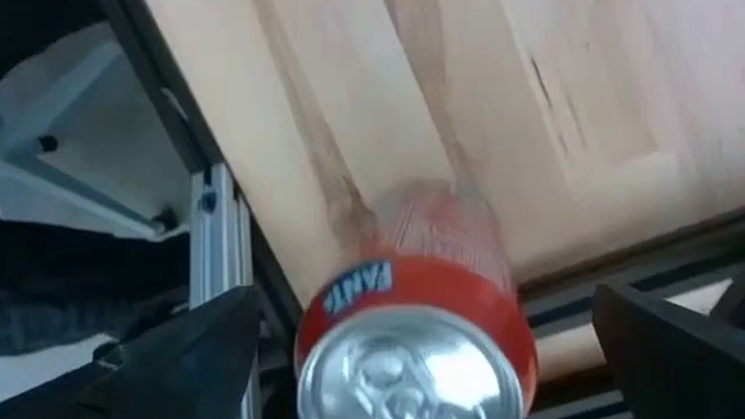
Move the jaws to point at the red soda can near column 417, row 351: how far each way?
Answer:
left 0.5 centimetres and down 1.3 centimetres
